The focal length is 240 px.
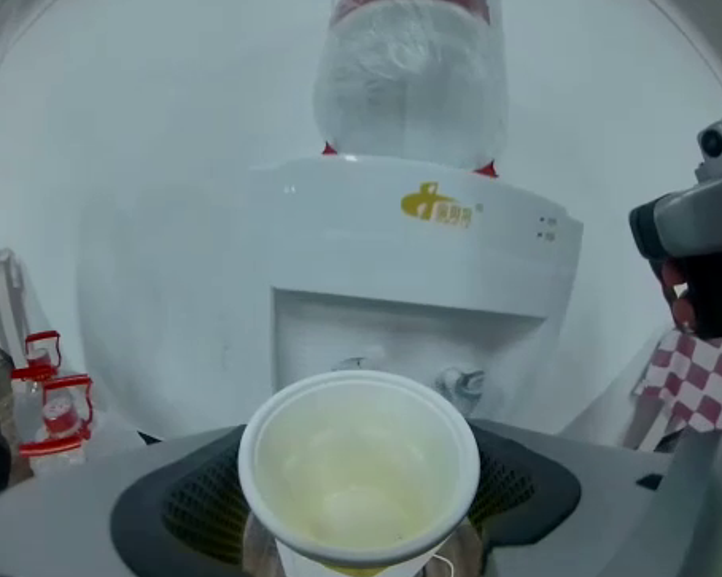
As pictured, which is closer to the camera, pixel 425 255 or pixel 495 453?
pixel 495 453

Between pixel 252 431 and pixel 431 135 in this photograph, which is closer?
pixel 252 431

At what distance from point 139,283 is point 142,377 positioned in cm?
27.4

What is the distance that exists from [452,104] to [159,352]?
73.4 cm

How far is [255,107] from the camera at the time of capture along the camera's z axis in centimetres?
38.4

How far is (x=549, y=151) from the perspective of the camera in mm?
408

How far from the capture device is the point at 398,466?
2.98 inches

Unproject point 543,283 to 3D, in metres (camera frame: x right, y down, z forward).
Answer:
(0.152, -0.007, 0.176)

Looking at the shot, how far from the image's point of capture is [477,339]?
0.20m

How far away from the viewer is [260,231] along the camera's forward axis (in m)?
0.16

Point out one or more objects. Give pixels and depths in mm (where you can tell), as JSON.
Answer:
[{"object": "cup", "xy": [358, 466], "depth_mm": 79}, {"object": "white water dispenser", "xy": [414, 263]}]

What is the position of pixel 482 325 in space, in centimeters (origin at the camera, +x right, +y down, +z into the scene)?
(10.5, 3.0, 19.3)

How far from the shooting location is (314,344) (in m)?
0.19

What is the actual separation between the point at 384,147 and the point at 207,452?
271 mm

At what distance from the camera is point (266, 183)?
0.16 meters

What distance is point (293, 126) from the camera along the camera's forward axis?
39.5cm

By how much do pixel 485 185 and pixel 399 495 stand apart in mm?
195

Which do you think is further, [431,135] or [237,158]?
[237,158]
